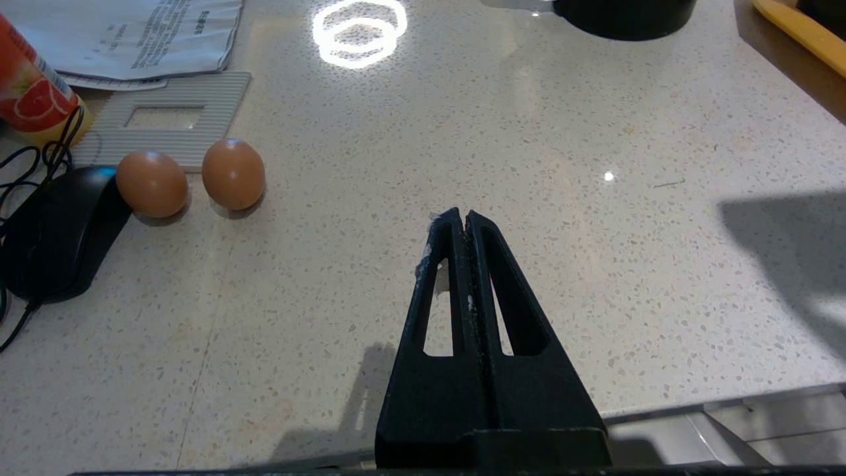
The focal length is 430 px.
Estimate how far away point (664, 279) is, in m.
0.28
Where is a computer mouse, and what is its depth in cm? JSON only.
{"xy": [63, 229], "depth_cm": 29.9}
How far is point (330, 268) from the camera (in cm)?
29.9
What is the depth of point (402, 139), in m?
0.36
